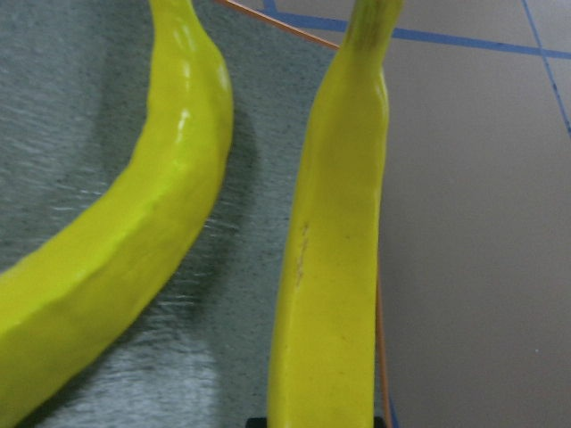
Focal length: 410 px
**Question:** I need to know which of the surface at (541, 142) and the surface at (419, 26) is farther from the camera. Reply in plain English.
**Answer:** The surface at (541, 142) is further.

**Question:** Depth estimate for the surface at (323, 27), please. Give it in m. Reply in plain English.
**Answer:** It's 0.316 m away.

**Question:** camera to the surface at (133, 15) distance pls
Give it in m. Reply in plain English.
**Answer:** Around 0.180 m.

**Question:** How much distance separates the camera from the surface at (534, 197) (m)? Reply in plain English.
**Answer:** It's 0.427 m away.

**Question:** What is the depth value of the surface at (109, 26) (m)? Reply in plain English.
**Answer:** 0.175 m.

